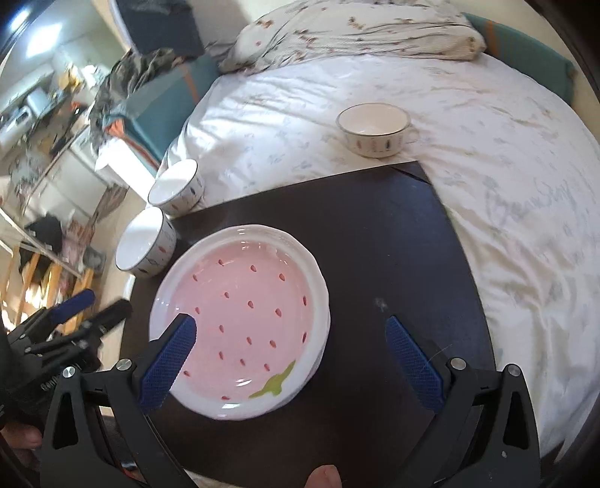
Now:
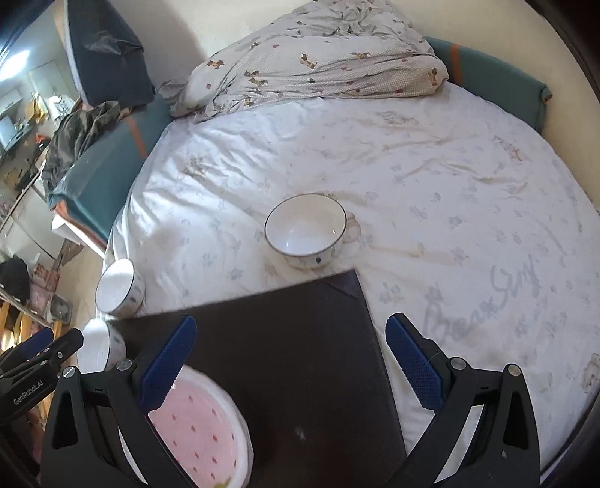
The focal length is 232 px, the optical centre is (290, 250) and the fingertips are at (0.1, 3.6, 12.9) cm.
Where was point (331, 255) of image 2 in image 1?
[397, 146]
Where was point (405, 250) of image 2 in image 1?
[461, 149]
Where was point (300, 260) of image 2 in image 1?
[372, 141]
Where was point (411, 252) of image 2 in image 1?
[466, 151]
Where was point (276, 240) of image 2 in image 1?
[348, 126]
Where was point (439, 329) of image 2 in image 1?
[500, 209]
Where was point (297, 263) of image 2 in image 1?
[367, 151]
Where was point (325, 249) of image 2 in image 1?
[395, 132]
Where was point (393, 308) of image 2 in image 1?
[456, 189]
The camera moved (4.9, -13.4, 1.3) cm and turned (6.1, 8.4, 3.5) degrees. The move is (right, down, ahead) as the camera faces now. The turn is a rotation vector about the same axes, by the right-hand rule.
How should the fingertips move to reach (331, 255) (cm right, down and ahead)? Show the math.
In image 1: (397, 146)
Lens distortion: too large to triangulate
Estimated depth ≈ 29.8 cm
Right of the camera = (x - centre x) · depth / focal length = (331 - 290) · 29.8 / 232 = 5.3 cm
Down from the camera = (y - centre y) · depth / focal length = (255 - 250) · 29.8 / 232 = 0.6 cm
From the fingertips = (right, down, depth) - fingertips = (5.3, 0.6, 29.8) - (0.1, 3.6, 12.9) = (5.2, -3.0, 16.9) cm
Between the fingers? no
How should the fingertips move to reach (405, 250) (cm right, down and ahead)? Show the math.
In image 1: (461, 149)
Lens distortion: too large to triangulate
Estimated depth ≈ 28.8 cm
Right of the camera ≈ 15.7 cm
Down from the camera ≈ 0.1 cm
From the fingertips = (right, down, depth) - fingertips = (15.7, 0.1, 28.8) - (0.1, 3.6, 12.9) = (15.6, -3.5, 15.9) cm
Between the fingers? no
